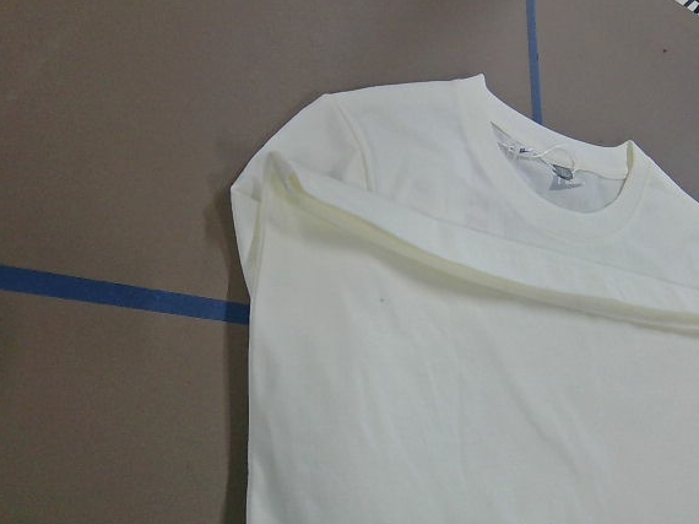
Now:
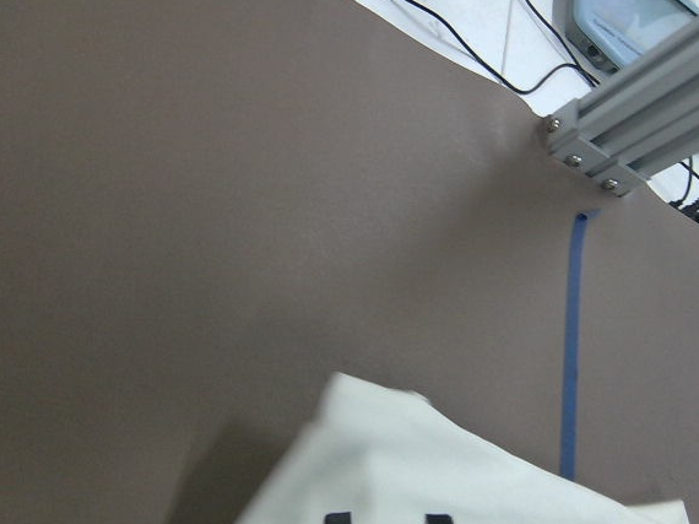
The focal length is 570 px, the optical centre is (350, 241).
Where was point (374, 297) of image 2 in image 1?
[407, 5]
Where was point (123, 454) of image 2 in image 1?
[296, 82]
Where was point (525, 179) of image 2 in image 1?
out of view
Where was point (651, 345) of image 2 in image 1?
[584, 41]
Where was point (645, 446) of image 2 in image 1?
[583, 100]
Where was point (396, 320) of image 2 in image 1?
[422, 19]
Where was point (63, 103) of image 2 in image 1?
out of view
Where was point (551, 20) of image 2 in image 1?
out of view
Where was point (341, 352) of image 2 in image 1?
[394, 36]
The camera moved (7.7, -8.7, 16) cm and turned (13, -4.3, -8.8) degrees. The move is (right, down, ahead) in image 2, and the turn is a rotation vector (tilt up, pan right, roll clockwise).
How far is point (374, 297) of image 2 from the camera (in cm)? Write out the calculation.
Match in image 1: (407, 5)
Lens distortion: small
With the camera's turn undone = (407, 5) rotated by (-13, 4.3, 8.8) degrees = (470, 157)
Disparity in y = 157 - 297 = -140 px
Pixels from centre = 157 - 241 = -84 px
Depth = (focal length * move down - pixels from centre * move ahead) / disparity = (570 * (-8.7) - (-84) * 16) / (-140) = (-4959 - (-1344)) / (-140) = -3615 / (-140) = 25.8 cm
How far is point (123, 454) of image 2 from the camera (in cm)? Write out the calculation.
Match in image 1: (296, 82)
Lens distortion: small
With the camera's turn undone = (296, 82) rotated by (-13, 4.3, 8.8) degrees = (354, 212)
Disparity in y = 212 - 454 = -242 px
Pixels from centre = 212 - 241 = -29 px
Depth = (focal length * move down - pixels from centre * move ahead) / disparity = (570 * (-8.7) - (-29) * 16) / (-242) = (-4959 - (-464)) / (-242) = -4495 / (-242) = 18.6 cm
